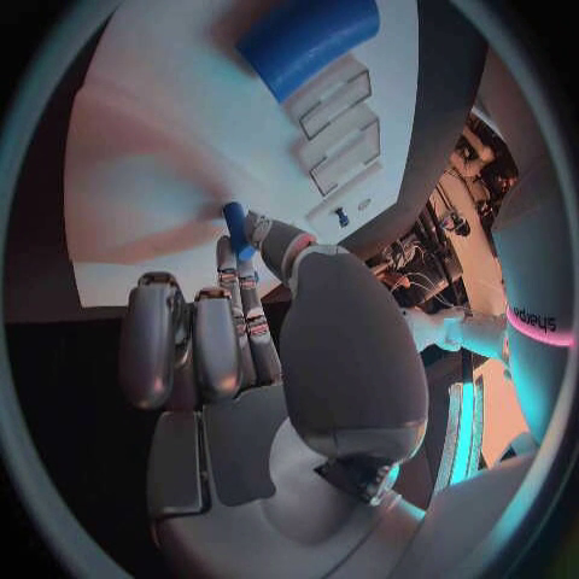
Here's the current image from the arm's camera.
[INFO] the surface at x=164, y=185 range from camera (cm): 8.5
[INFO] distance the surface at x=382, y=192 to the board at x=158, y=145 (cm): 28.7
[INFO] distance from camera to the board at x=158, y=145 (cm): 6.3
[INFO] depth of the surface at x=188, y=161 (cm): 8.2
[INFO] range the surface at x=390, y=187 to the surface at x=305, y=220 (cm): 15.9
